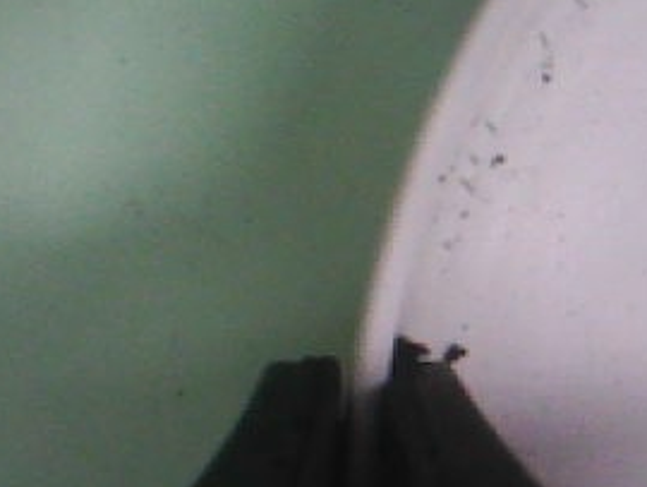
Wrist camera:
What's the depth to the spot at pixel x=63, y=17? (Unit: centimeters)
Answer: 17.5 centimeters
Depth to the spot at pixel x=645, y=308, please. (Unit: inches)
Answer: 6.6 inches
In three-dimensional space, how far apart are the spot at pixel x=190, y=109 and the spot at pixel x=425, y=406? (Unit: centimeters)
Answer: 8.6 centimeters
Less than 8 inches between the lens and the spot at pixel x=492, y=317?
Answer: yes
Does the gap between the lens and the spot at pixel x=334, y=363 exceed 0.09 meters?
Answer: yes
